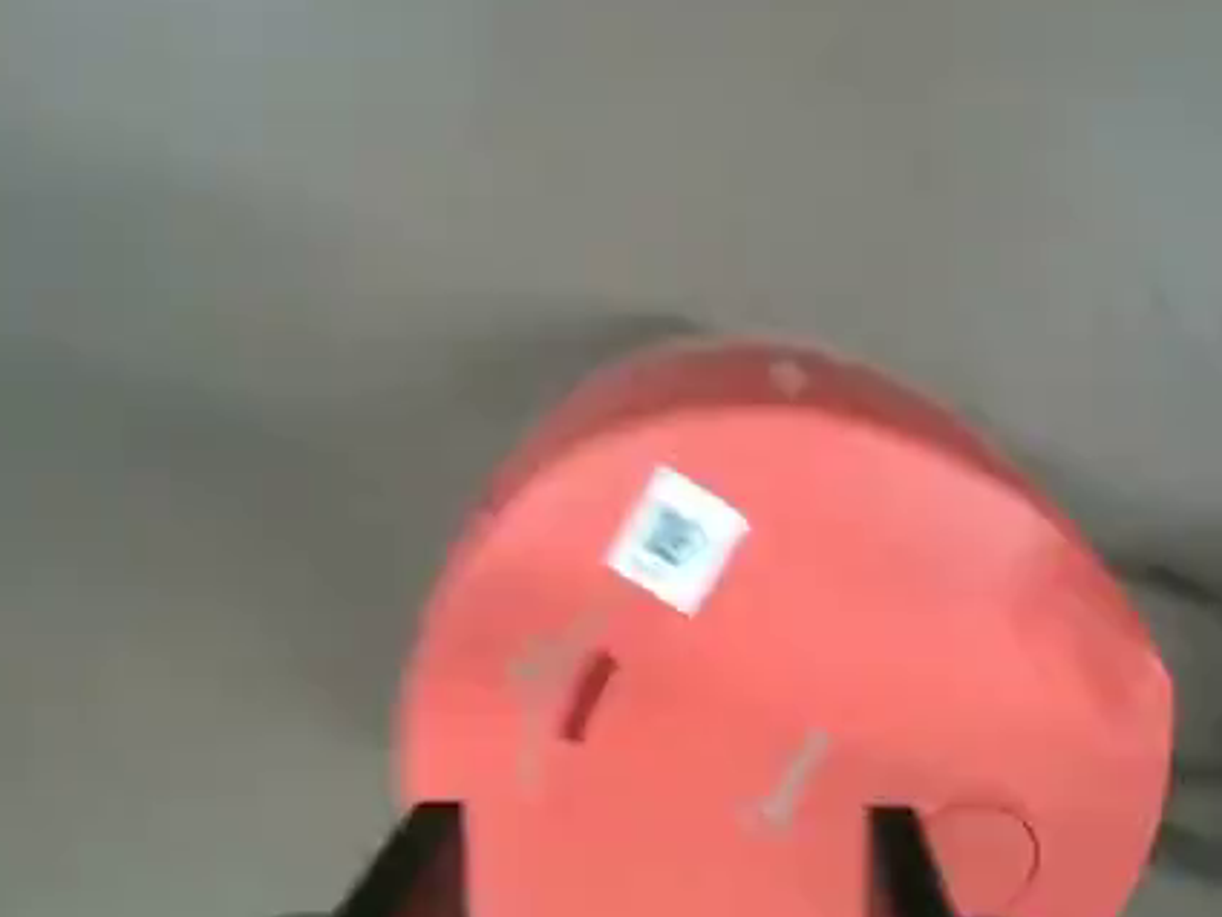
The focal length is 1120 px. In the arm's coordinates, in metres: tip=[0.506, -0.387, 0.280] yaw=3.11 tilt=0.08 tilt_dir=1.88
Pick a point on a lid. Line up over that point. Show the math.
Lid: at (753, 679)
Where the gripper would land: (687, 624)
Gap right in the image ≈ 0.014 m
Gap up in the image ≈ -0.014 m
Image right, in the arm's axes = (cos(yaw), sin(yaw)) = (cos(3.11), sin(3.11)) = (-1.000, 0.032)
Image up, in the arm's axes = (-sin(yaw), cos(yaw)) = (-0.032, -1.000)
Move = gap right * image right + gap up * image up = 0.014 * (-1.000, 0.032) + (-0.014) * (-0.032, -1.000) = (-0.014, 0.014) m
Goal = tip + move = (0.506, -0.387) + (-0.014, 0.014) = (0.492, -0.373) m
Distance to move = sqrt((-0.014)^2 + 0.014^2) = 0.01980 m
Lined up before moving (within 0.02 m)? 0.01980 < 0.02, so yes
